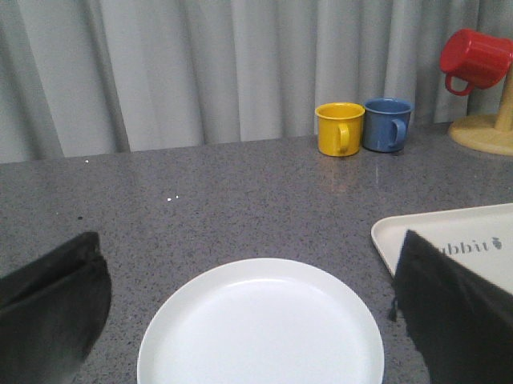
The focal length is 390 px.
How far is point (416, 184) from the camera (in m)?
0.54
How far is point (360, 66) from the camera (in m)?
0.68
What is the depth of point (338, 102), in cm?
65.6
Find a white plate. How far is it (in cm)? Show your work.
Location: (255, 320)
Edges: (151, 321), (373, 321)
Apparent size = 373 - 151 = 222 px
Actual size: about 18.4 cm
Depth = focal length * actual size / apparent size = 390 * 18.4 / 222 = 32.3 cm
